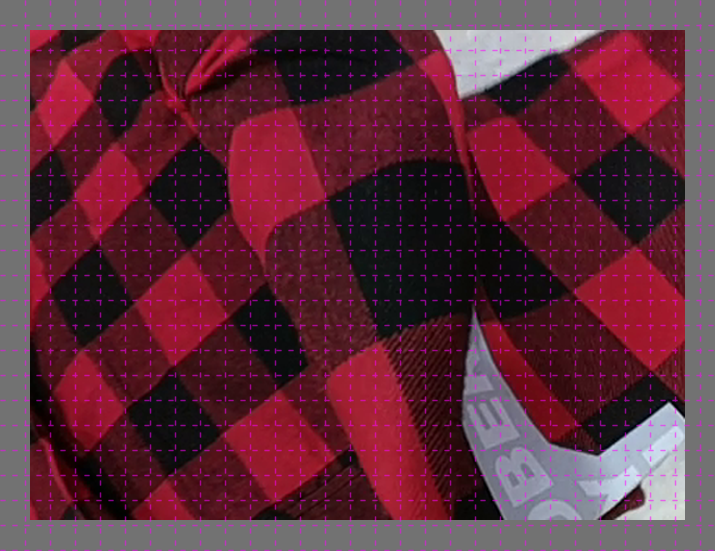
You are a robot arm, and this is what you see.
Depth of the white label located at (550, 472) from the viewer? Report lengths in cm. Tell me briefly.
The depth is 17.1 cm.
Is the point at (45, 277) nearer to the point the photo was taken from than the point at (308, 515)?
nope
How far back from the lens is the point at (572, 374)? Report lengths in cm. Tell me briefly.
Close to 18.8 cm.
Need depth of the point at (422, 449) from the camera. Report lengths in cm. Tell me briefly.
Estimated at 10.8 cm.
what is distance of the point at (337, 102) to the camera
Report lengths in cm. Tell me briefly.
The depth is 15.1 cm.
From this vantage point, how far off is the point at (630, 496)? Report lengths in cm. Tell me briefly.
It's about 18.3 cm away.
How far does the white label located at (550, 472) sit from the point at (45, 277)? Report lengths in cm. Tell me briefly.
Best guess: 26.7 cm.
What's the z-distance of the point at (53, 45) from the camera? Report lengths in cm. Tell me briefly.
The camera is 29.9 cm from the point at (53, 45).
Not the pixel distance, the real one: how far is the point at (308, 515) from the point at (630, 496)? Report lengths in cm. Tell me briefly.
That's roughly 13.1 cm.
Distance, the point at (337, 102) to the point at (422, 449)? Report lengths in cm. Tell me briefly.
Roughly 9.6 cm.
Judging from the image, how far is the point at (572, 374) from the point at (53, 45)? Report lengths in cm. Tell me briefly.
That's roughly 34.7 cm.
